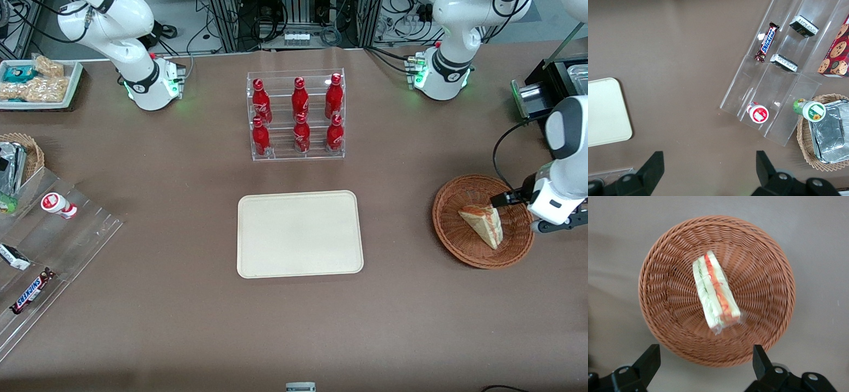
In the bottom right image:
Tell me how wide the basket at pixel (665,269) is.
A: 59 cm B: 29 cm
B

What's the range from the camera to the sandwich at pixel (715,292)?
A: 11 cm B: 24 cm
B

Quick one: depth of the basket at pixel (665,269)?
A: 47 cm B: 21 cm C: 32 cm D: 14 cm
C

